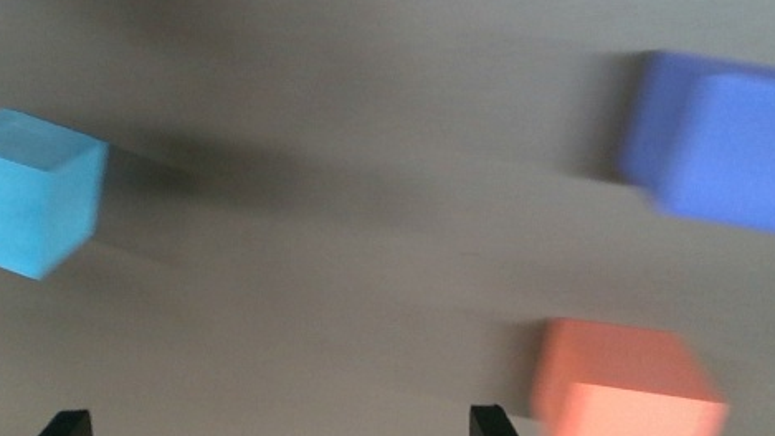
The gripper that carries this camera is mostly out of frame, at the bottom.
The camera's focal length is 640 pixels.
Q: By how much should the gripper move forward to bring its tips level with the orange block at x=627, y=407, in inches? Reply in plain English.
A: The fingertips would draw level with the orange block at x=627, y=407 after a forward move of 5.1 inches.
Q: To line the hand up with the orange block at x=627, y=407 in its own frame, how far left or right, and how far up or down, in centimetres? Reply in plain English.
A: In the end effector's frame, pointing the fingers straight at the orange block at x=627, y=407 calls for a shift of 15.5 centimetres right and 6.0 centimetres down.
